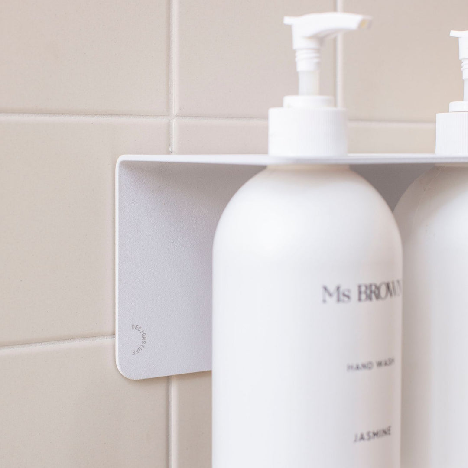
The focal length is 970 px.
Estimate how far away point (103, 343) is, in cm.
47.6
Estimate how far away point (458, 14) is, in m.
0.57
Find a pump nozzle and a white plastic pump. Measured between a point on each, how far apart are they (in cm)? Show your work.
Pump nozzle: pixel (315, 40), depth: about 38.7 cm
White plastic pump: pixel (309, 107), depth: about 38.3 cm
Difference in the image plane: about 2.8 cm
Depth difference = 38.7 - 38.3 = 0.4 cm
Straight-line distance = sqrt(difference in the image plane^2 + depth difference^2) = sqrt(2.8^2 + 0.4^2) = 2.8 cm
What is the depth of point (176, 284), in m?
0.49
